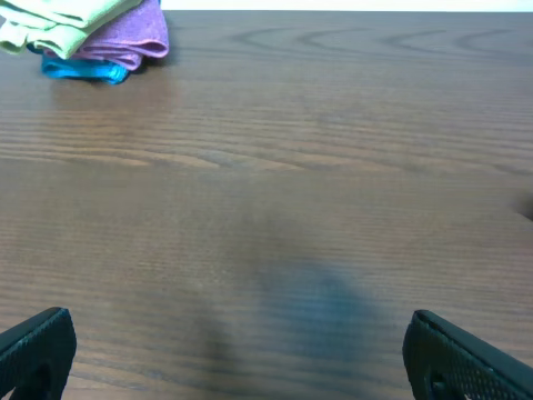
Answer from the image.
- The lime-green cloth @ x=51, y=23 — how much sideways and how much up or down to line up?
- Left 17cm, up 7cm.
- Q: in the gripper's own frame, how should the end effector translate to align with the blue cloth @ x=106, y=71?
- Left 15cm, up 2cm.
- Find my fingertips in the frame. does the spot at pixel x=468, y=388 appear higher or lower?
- Lower.
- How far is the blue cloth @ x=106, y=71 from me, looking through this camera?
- Approx. 40cm.
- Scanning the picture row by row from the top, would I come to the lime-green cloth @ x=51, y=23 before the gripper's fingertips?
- Yes.
